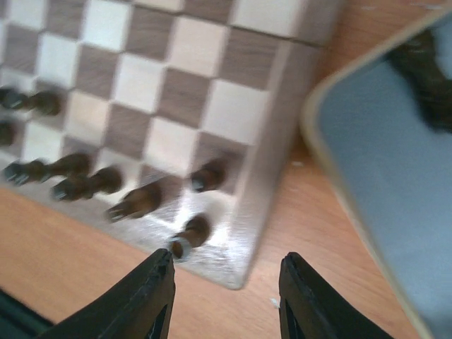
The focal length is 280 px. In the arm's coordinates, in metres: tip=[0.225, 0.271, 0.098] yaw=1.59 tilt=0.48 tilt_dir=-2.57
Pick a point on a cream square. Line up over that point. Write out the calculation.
Cream square: pixel (198, 40)
Spot straight below the gripper: (259, 217)
Offset right in the image ~ -0.033 m
Offset up in the image ~ 0.100 m
Image right, in the arm's axes = (cos(yaw), sin(yaw)) = (cos(1.59), sin(1.59)) = (-0.019, 1.000)
Image up, in the arm's axes = (-sin(yaw), cos(yaw)) = (-1.000, -0.019)
Move = offset right * image right + offset up * image up = -0.033 * (-0.019, 1.000) + 0.100 * (-1.000, -0.019) = (-0.099, -0.035) m
Goal = tip + move = (0.225, 0.271) + (-0.099, -0.035) = (0.126, 0.236) m
Length of the move = sqrt((-0.099)**2 + (-0.035)**2) = 0.105 m
Already lined up (within 0.02 m)? 0.105 >= 0.02, so no
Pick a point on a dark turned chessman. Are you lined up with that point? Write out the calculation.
Dark turned chessman: pixel (413, 59)
Spot straight below the gripper: (259, 217)
Offset right in the image ~ 0.078 m
Offset up in the image ~ 0.084 m
Image right, in the arm's axes = (cos(yaw), sin(yaw)) = (cos(1.59), sin(1.59)) = (-0.019, 1.000)
Image up, in the arm's axes = (-sin(yaw), cos(yaw)) = (-1.000, -0.019)
Move = offset right * image right + offset up * image up = 0.078 * (-0.019, 1.000) + 0.084 * (-1.000, -0.019) = (-0.085, 0.076) m
Goal = tip + move = (0.225, 0.271) + (-0.085, 0.076) = (0.140, 0.347) m
Length of the move = sqrt((-0.085)**2 + 0.076**2) = 0.114 m
Lined up (within 0.02 m)? 0.114 >= 0.02, so no
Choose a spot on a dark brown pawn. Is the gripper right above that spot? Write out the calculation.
Dark brown pawn: pixel (142, 200)
Spot straight below the gripper: (259, 217)
Offset right in the image ~ -0.060 m
Offset up in the image ~ 0.011 m
Image right, in the arm's axes = (cos(yaw), sin(yaw)) = (cos(1.59), sin(1.59)) = (-0.019, 1.000)
Image up, in the arm's axes = (-sin(yaw), cos(yaw)) = (-1.000, -0.019)
Move = offset right * image right + offset up * image up = -0.060 * (-0.019, 1.000) + 0.011 * (-1.000, -0.019) = (-0.010, -0.060) m
Goal = tip + move = (0.225, 0.271) + (-0.010, -0.060) = (0.215, 0.211) m
Length of the move = sqrt((-0.010)**2 + (-0.060)**2) = 0.061 m
Lined up (within 0.02 m)? 0.061 >= 0.02, so no
